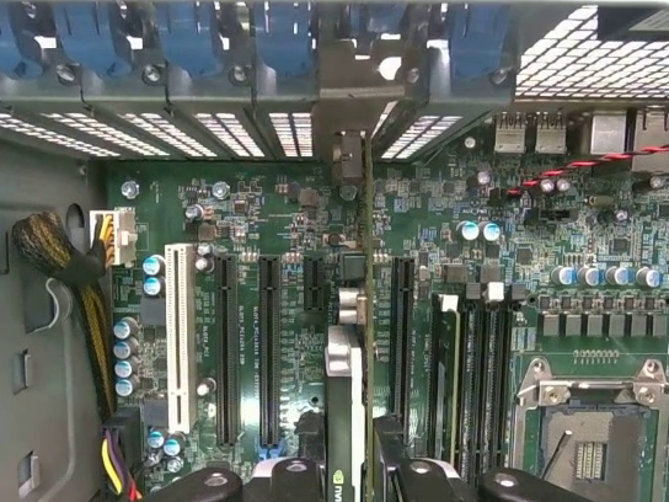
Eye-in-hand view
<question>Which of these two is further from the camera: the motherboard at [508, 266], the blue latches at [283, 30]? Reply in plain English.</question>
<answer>The motherboard is deeper.</answer>
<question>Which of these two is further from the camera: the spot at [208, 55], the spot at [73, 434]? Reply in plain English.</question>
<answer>The spot at [73, 434] is deeper.</answer>
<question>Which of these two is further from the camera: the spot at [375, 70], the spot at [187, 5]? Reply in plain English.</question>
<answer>The spot at [375, 70] is deeper.</answer>
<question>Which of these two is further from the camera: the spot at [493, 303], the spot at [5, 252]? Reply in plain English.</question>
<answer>The spot at [493, 303] is deeper.</answer>
